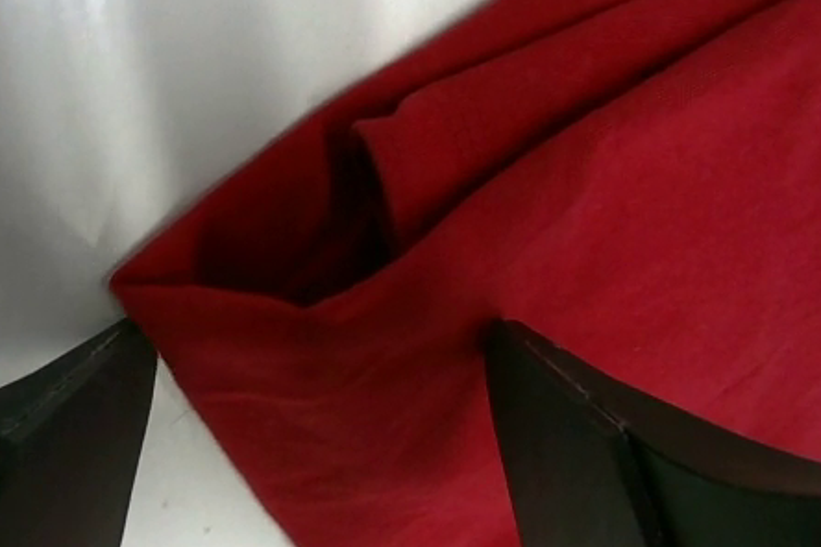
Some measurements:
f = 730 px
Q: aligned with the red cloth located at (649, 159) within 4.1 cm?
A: No
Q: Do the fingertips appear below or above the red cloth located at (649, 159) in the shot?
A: The fingertips appear below the red cloth located at (649, 159) in the shot.
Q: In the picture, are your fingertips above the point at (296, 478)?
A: Yes.
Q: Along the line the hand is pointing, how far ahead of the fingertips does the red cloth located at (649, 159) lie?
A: Around 28 mm to go.
